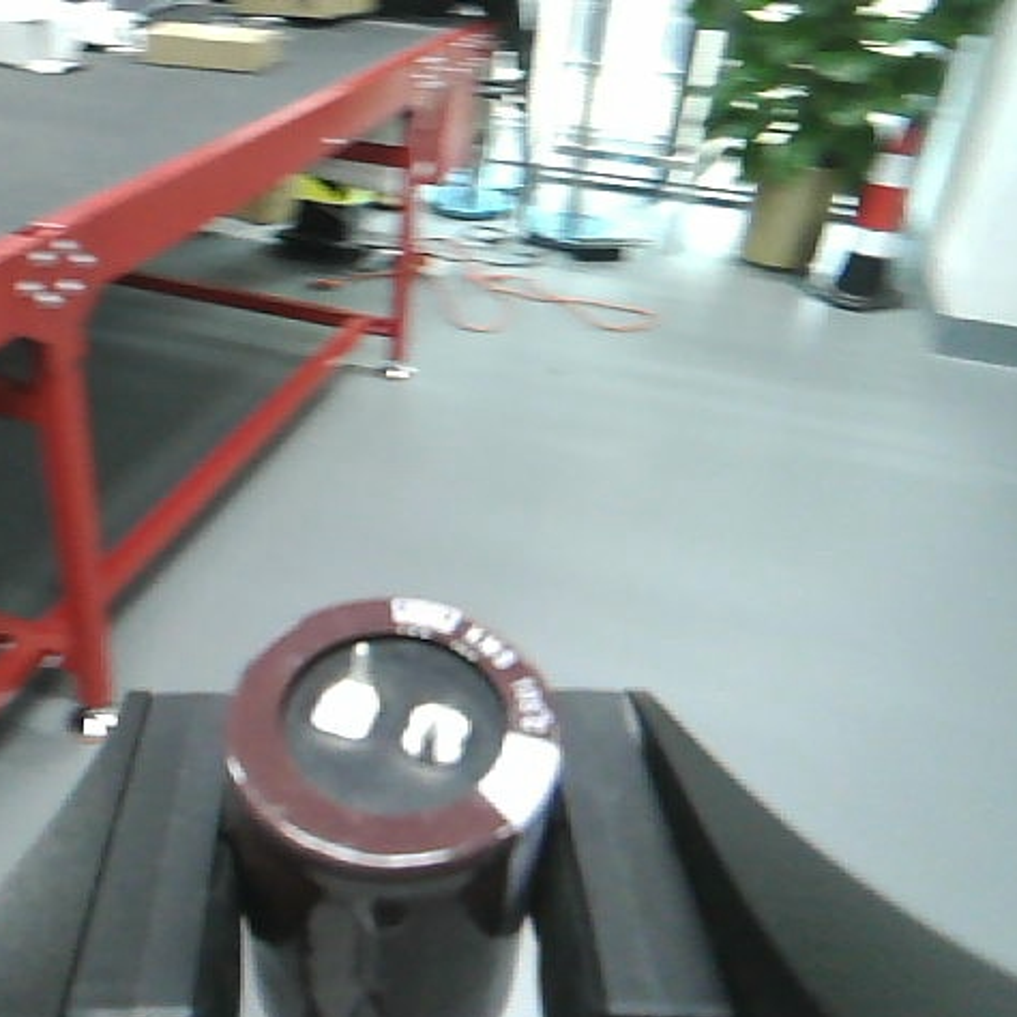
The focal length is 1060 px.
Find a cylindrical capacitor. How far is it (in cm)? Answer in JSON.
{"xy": [393, 760], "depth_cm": 9.5}
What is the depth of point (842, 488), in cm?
223.9
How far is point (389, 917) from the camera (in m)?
0.091
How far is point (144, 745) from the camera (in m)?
0.105
